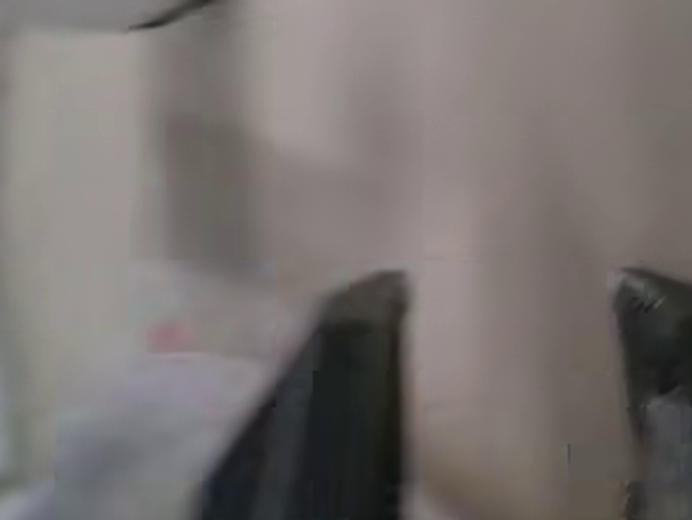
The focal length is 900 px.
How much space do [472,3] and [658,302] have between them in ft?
0.19

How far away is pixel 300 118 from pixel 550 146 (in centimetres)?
5.5

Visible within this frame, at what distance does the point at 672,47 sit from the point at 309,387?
59 millimetres

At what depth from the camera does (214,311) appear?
0.17 meters

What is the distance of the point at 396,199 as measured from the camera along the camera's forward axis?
13.6 centimetres

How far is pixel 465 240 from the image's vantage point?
12.4cm

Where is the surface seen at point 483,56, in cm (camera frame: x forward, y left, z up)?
(12.2, -1.9, 2.8)

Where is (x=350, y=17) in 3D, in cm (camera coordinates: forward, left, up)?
(14.6, -0.1, 3.9)

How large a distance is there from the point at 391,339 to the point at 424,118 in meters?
0.06

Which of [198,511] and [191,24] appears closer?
[198,511]

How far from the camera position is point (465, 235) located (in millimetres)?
124

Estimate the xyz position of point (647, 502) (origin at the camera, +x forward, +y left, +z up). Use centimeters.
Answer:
(8.6, -2.9, -2.4)

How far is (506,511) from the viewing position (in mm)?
110

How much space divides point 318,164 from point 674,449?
0.290 ft

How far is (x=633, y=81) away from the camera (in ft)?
0.34

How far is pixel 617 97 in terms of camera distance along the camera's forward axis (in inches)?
4.15

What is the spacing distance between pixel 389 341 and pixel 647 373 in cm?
2.6

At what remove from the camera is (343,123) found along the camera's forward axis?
0.480ft

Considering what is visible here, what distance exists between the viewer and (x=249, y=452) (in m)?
0.07

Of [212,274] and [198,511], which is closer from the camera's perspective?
[198,511]
